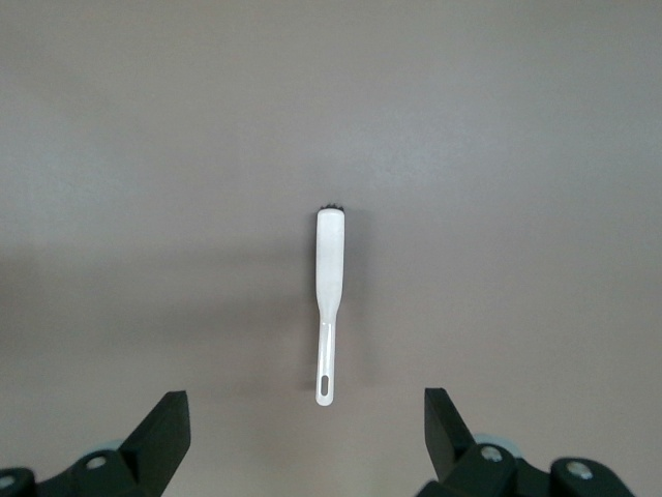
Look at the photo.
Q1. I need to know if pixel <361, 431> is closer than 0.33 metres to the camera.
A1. no

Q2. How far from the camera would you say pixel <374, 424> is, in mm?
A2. 652 millimetres

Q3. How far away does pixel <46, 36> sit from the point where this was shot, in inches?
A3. 22.8 inches

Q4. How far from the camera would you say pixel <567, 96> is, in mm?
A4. 572 millimetres

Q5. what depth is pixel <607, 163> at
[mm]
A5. 584 millimetres

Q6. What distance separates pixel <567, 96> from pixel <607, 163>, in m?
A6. 0.115 metres

